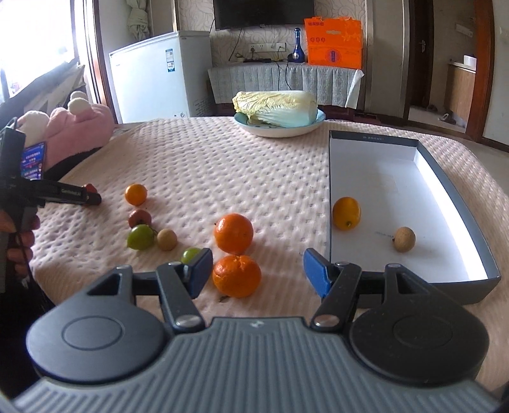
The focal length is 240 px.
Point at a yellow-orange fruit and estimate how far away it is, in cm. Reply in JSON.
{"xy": [347, 213], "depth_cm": 22.9}
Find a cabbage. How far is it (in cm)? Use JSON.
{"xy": [277, 106], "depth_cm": 46.5}
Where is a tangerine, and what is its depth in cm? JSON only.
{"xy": [237, 275], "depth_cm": 17.7}
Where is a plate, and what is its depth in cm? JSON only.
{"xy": [277, 132], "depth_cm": 44.6}
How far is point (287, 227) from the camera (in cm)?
25.8
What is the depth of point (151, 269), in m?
0.216
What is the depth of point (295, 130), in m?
0.443
